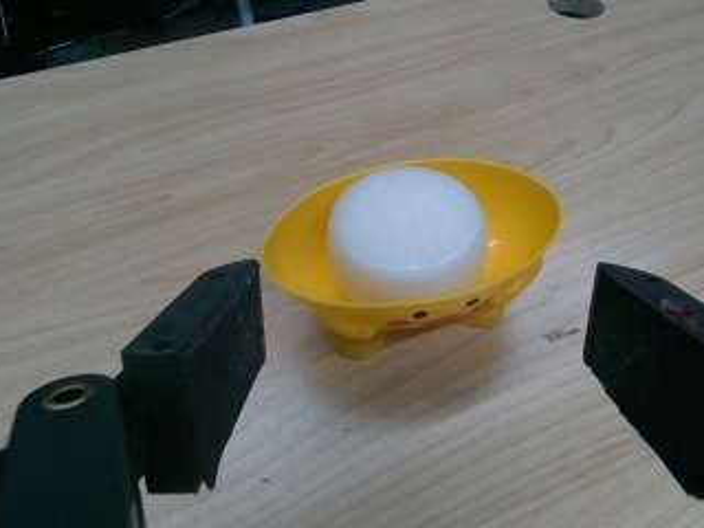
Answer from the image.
1. Work out how far pixel (471, 456) is from pixel (179, 234). Measure in inches. Leave out the unit.
7.6
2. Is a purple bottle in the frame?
no
3. Does this frame include the wooden counter?
yes
4. Tell me the distance from the viewpoint to the small yellow duck-face bowl @ (529, 221). Measure in inches. Leave out the unit. (Use 'unknown' if it's out of view.)
8.4
